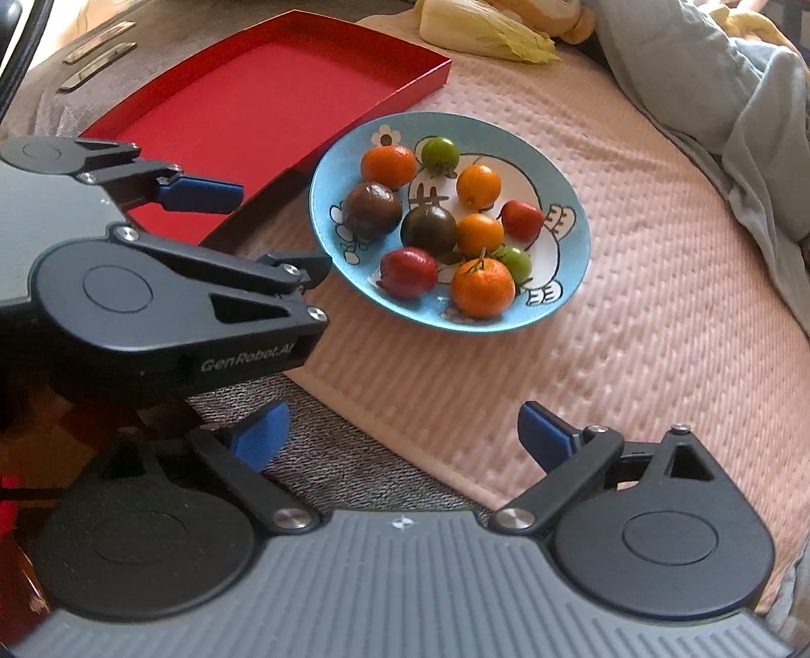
### For someone behind the camera facing the same way, is the blue plate @ (561, 250) on their right-hand side?
yes

### Which side edge, left or right, would the blue plate @ (561, 250) leave the frame through if it took the shortest horizontal path out?
right

